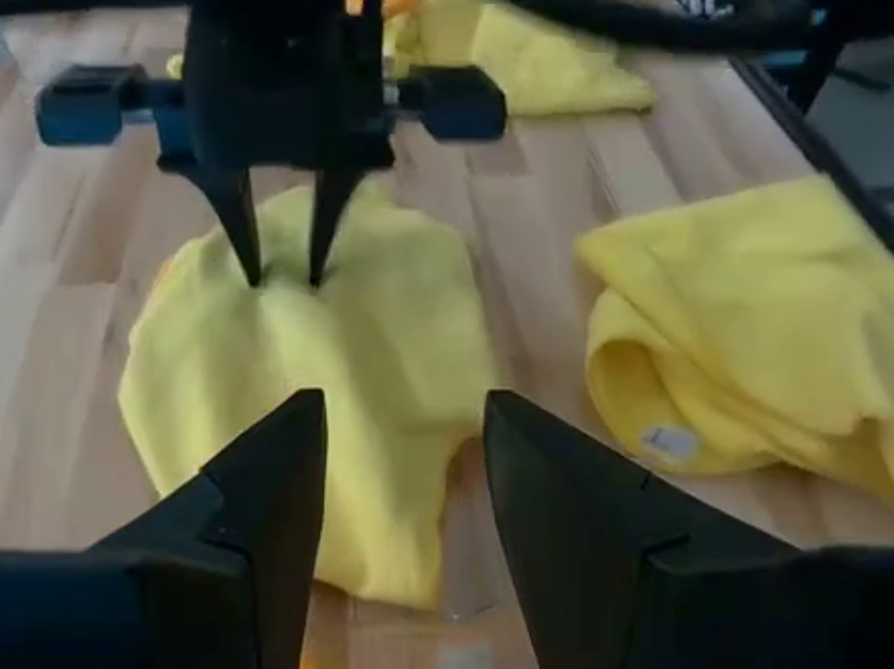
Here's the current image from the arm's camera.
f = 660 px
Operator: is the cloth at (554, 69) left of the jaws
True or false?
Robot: false
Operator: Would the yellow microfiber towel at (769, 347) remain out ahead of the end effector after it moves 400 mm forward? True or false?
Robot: false
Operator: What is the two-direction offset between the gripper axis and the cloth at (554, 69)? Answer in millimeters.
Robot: 137 mm right; 58 mm up
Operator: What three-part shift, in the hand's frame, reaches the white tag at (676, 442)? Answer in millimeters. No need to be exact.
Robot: 135 mm right; 102 mm down; 161 mm forward
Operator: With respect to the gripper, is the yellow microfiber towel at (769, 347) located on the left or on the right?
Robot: right
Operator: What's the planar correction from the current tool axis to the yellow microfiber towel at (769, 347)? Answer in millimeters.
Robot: 190 mm right; 69 mm down
